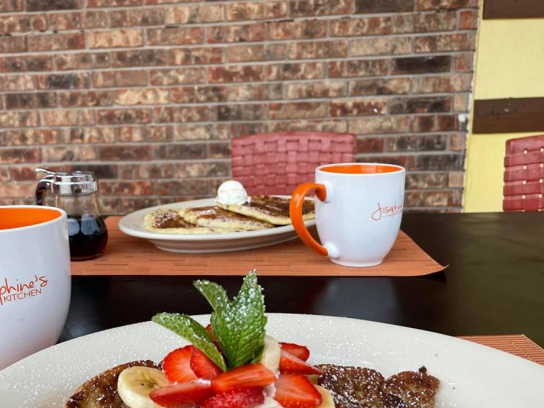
open gripper how much for the large white mug at column 353, row 211?
1: 0.12 m 2: 0.06 m 3: 0.21 m 4: 0.40 m
Answer:
1
which is deeper the pancake at column 270, row 209 or the large white mug at column 353, row 211
1: the large white mug 2: the pancake
Answer:
2
What is the length of the glass syrup jar at column 76, row 209 at its widest or tallest, whichever is longer?
1: 0.15 m 2: 0.10 m 3: 0.07 m 4: 0.05 m
Answer:
2
Say the depth of the orange woven placemat at column 244, row 260.
1: 1.44 m 2: 0.84 m 3: 0.50 m 4: 0.29 m
Answer:
2
